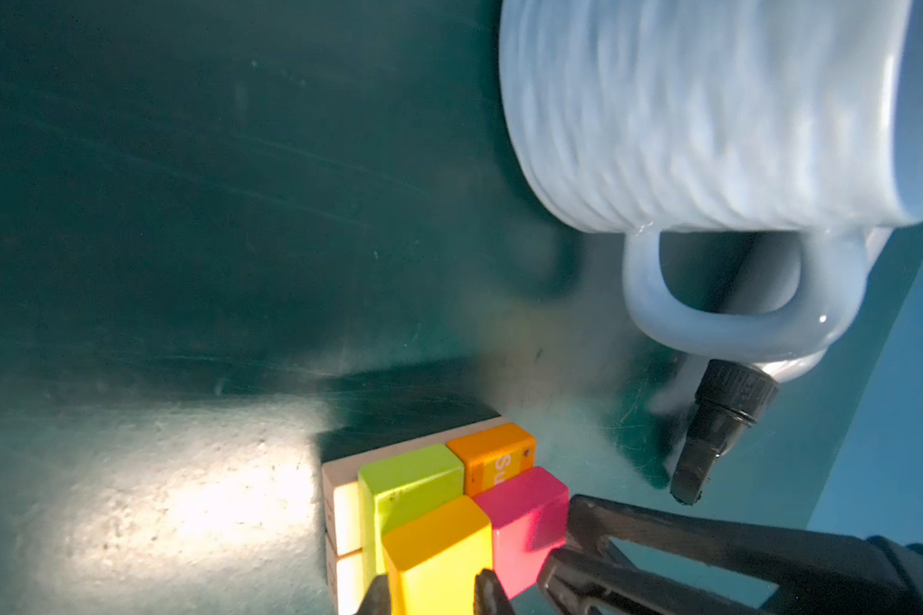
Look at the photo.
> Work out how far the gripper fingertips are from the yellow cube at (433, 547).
1.9 cm.
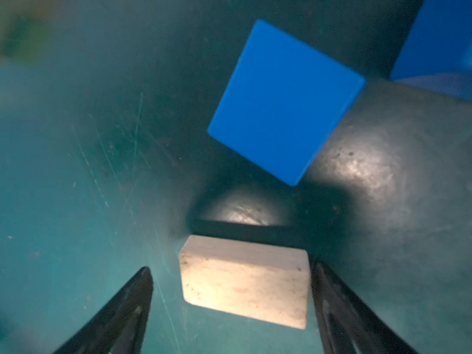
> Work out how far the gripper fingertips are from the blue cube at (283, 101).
7.9 cm.
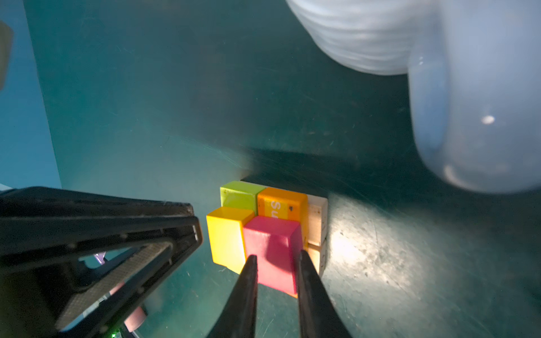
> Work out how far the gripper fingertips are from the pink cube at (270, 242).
0.9 cm.
